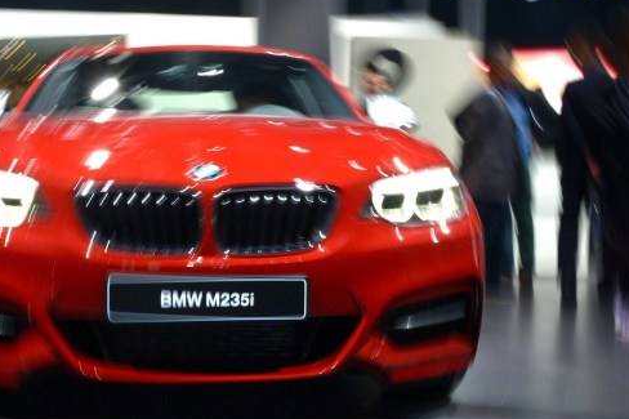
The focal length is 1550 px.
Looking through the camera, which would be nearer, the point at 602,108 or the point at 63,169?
the point at 63,169

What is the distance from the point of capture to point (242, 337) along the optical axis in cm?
480

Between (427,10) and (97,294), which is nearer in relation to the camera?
(97,294)

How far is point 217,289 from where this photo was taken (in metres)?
4.71

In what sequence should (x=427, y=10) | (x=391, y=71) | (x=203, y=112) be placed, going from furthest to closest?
(x=427, y=10) → (x=391, y=71) → (x=203, y=112)

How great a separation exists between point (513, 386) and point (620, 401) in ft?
1.57

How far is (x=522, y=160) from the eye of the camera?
1068 centimetres

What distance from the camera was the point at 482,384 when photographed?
6118 millimetres

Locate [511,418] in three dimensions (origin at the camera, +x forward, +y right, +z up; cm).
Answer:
(538, 68, -72)

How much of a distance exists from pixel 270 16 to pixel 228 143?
37.6ft

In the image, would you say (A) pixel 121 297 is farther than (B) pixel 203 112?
No

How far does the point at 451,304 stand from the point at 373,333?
366 mm

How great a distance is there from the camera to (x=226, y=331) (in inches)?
188

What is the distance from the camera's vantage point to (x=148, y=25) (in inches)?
859

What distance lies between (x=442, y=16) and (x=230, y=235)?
130 feet

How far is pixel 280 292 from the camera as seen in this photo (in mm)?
4746

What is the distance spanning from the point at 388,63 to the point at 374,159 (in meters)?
9.41

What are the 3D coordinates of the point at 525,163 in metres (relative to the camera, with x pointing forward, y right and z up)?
(10.88, 1.47, 0.32)

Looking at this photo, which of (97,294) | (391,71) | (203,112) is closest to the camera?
(97,294)

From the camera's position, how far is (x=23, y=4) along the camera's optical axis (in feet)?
112

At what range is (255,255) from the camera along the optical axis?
4.76 m

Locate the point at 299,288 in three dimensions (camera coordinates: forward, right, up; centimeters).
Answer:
(476, -5, -24)

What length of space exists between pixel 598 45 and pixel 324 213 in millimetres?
4060
